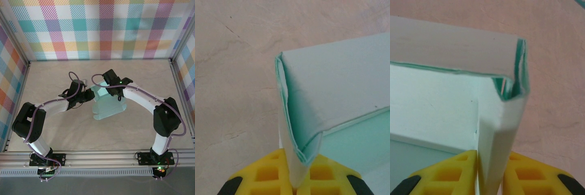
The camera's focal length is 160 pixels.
z offset the point at (259, 104) from the point at (215, 177) (m) ... 0.038
the point at (275, 164) camera distance (m) ... 0.072
the point at (222, 81) range from camera (m) ... 0.161
depth of the point at (207, 182) (m) ... 0.140
distance between the point at (251, 57) and the point at (207, 182) (m) ... 0.133
range to the point at (227, 31) (m) ... 0.172
measured depth of the point at (251, 57) (m) ... 0.185
